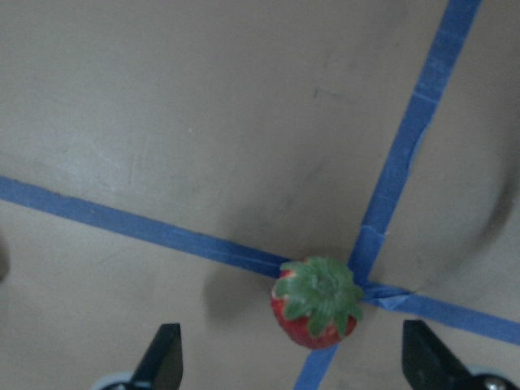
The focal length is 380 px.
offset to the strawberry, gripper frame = 0.01 m to the right; 0.03 m up; 0.03 m back
